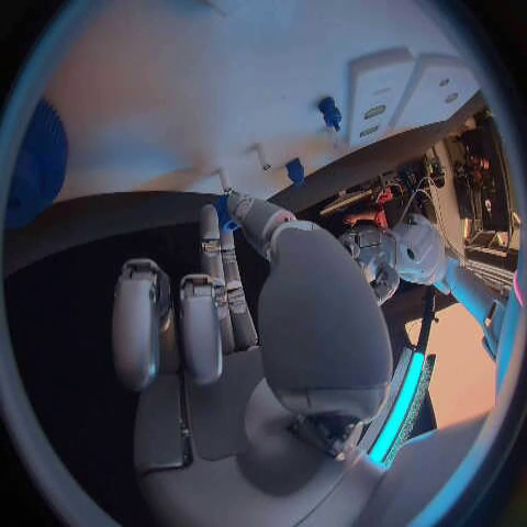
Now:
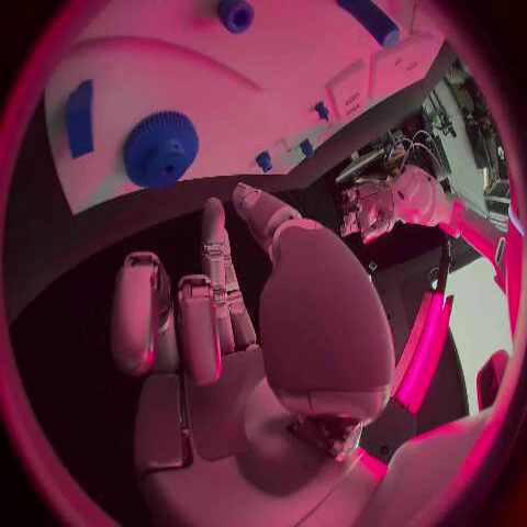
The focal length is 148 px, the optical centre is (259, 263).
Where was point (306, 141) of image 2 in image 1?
[297, 160]
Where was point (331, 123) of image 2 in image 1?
[337, 140]
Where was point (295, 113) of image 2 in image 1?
[285, 101]
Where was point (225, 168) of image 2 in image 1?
[156, 181]
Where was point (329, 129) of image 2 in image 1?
[332, 151]
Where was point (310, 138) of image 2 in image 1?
[302, 158]
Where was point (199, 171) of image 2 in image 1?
[105, 184]
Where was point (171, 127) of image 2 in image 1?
moved
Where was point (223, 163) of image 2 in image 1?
[148, 171]
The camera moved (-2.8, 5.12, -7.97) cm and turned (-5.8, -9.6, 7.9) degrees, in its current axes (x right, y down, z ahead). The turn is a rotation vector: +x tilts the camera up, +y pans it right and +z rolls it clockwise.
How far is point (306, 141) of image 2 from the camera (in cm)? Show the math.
In image 1: (297, 160)
Lens distortion: too large to triangulate
Estimated depth ~ 21.9 cm
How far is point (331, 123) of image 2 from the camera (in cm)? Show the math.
In image 1: (337, 140)
Lens distortion: too large to triangulate
Estimated depth ~ 19.6 cm
